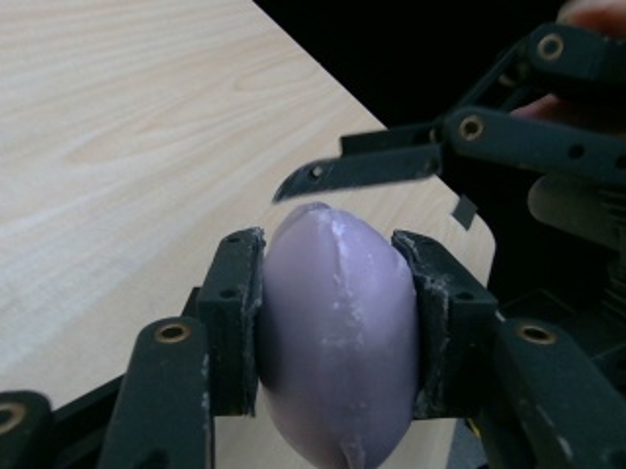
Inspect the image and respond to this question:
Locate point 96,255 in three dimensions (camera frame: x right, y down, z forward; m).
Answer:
(-0.100, 0.010, 0.192)

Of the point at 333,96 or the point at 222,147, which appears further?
the point at 333,96

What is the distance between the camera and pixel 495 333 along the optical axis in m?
0.071

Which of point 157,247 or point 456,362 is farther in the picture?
point 157,247

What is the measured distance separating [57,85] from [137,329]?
0.152 m

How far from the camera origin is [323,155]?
346 mm

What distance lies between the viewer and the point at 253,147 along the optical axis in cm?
30.0

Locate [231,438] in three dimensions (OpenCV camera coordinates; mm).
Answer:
(-35, 89, 182)

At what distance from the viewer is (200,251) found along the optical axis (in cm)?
22.6

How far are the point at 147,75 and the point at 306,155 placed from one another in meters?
0.126

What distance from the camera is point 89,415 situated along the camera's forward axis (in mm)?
63

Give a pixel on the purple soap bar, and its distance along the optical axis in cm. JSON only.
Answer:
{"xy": [339, 337], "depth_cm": 7.0}

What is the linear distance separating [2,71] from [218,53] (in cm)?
16.5

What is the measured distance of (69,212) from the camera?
0.196 meters

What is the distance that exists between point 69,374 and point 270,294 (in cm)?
12.3

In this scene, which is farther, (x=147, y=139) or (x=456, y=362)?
(x=147, y=139)

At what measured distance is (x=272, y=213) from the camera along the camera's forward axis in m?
0.273

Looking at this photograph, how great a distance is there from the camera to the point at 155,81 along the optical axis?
0.923 ft
